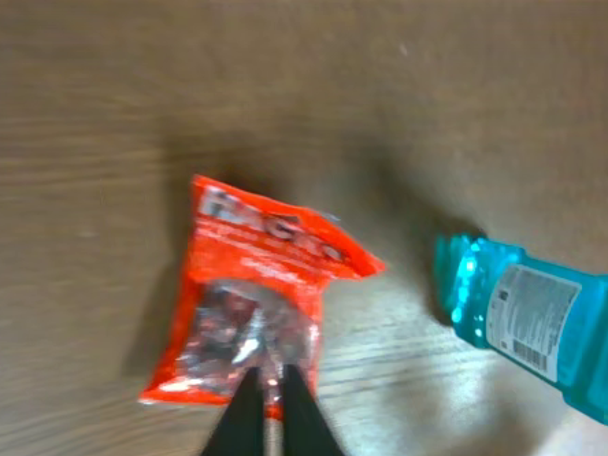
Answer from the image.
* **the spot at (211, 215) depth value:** 250 mm
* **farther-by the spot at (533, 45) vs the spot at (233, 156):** 54 mm
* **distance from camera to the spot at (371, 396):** 333 mm
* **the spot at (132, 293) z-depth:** 269 mm
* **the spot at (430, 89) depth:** 310 mm
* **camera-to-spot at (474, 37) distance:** 314 mm
